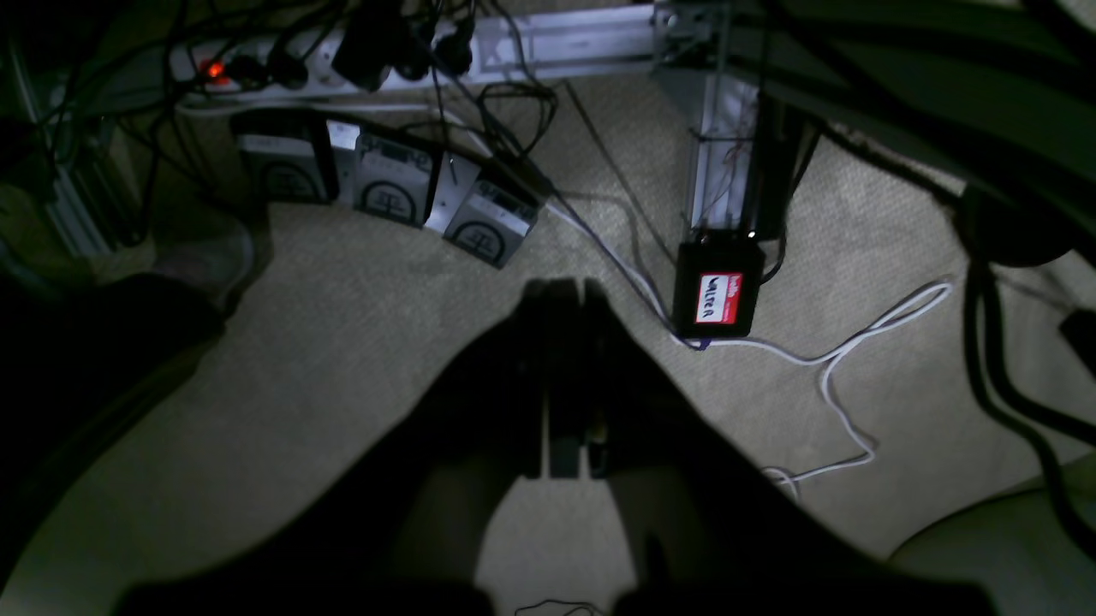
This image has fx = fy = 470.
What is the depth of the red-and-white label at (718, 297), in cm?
64.9
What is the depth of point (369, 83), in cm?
43.8
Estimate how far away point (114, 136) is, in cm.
57.1
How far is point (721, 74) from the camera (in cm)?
44.3
